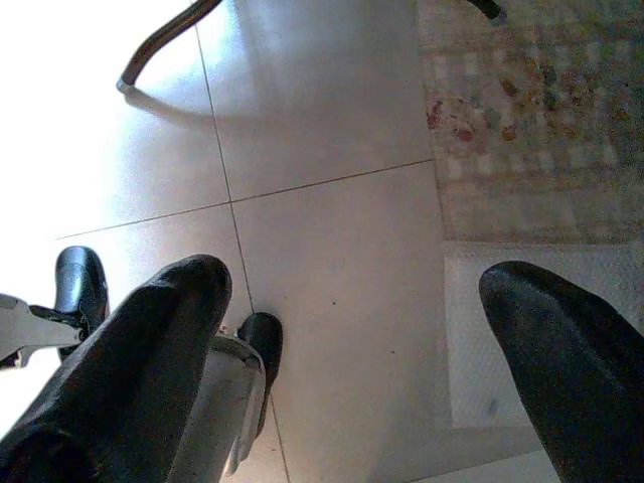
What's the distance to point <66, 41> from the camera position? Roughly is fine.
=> 25 inches
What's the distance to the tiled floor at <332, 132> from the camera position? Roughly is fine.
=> 25 inches
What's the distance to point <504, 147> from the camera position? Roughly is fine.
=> 26 inches
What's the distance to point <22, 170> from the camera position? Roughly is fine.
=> 25 inches
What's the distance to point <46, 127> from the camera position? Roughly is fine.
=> 25 inches
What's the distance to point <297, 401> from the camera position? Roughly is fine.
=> 25 inches
